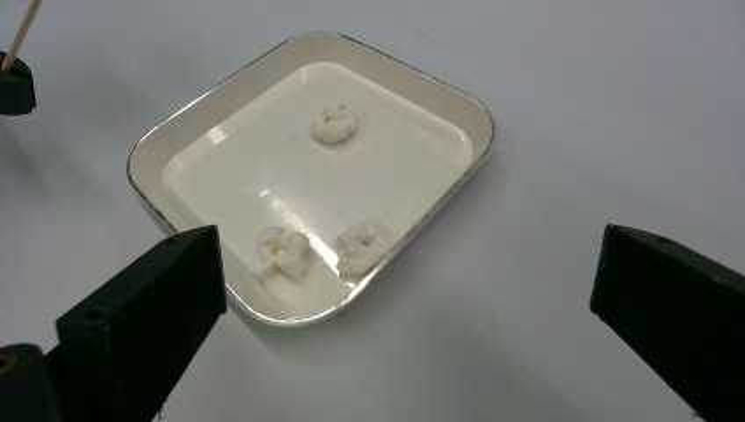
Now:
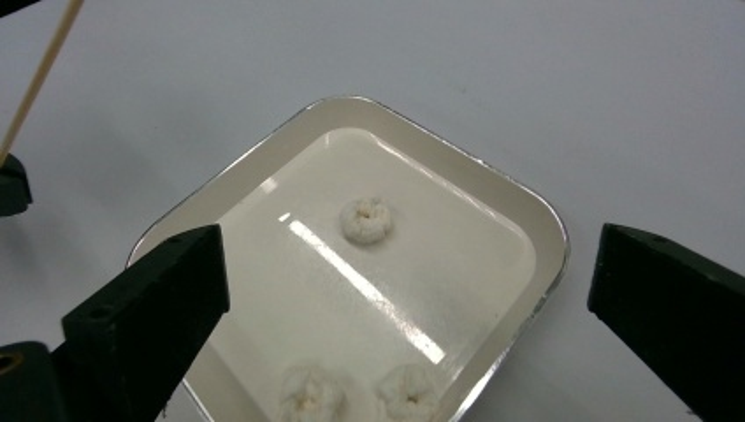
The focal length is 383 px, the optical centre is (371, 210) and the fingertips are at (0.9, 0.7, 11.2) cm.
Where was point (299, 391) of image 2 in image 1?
[274, 239]
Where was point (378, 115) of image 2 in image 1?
[347, 47]
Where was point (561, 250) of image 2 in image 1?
[488, 134]
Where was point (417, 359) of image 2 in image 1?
[371, 217]
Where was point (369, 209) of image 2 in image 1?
[336, 114]
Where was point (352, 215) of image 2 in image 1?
[321, 119]
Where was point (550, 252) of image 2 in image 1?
[481, 138]
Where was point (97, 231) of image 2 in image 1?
[94, 152]
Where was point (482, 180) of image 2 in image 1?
[430, 93]
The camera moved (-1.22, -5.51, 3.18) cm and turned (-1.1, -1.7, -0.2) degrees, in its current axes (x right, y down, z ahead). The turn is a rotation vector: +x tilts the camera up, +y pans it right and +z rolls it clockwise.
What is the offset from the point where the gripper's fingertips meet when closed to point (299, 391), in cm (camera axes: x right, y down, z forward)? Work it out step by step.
Match in image 1: (274, 239)
Lens distortion: small
Corrected for the turn = (274, 239) rotated by (1.1, 1.7, 0.2) degrees = (286, 231)
Parallax in y = 231 − 391 = -160 px
Pixels from centre = 231 − 210 = 21 px
Depth = (focal length × move down − pixels from centre × move ahead) / parallax = (383 × (-5.51) − 21 × 3.18) / (-160) = (-2110.33 − 66.78) / (-160) = -2177.11 / (-160) = 13.6 cm
Right of the camera = (x − centre x) × depth / focal length = (299 − 371) × 13.6 / 383 = -2.6 cm
Down from the camera = (y − centre y) × depth / focal length = (391 − 210) × 13.6 / 383 = 6.4 cm
From the fingertips = (right, down, depth) − fingertips = (-2.6, 6.4, 13.6) − (0.9, 0.7, 11.2) = (-3.5, 5.7, 2.4) cm
Would the fingertips close on that exact spot? no
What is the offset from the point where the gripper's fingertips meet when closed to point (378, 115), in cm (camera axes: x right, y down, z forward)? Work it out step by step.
Match in image 1: (347, 47)
Lens distortion: small
Corrected for the turn = (347, 47) rotated by (1.1, 1.7, 0.2) degrees = (359, 38)
Parallax in y = 38 − 115 = -77 px
Pixels from centre = 38 − 210 = -172 px
Depth = (focal length × move down − pixels from centre × move ahead) / parallax = (383 × (-5.51) − (-172) × 3.18) / (-77) = (-2110.33 − (-546.96)) / (-77) = -1563.37 / (-77) = 20.3 cm
Right of the camera = (x − centre x) × depth / focal length = (378 − 371) × 20.3 / 383 = 0.4 cm
Down from the camera = (y − centre y) × depth / focal length = (115 − 210) × 20.3 / 383 = -5.0 cm
From the fingertips = (right, down, depth) − fingertips = (0.4, -5.0, 20.3) − (0.9, 0.7, 11.2) = (-0.5, -5.7, 9.1) cm
Would the fingertips close on that exact spot? no
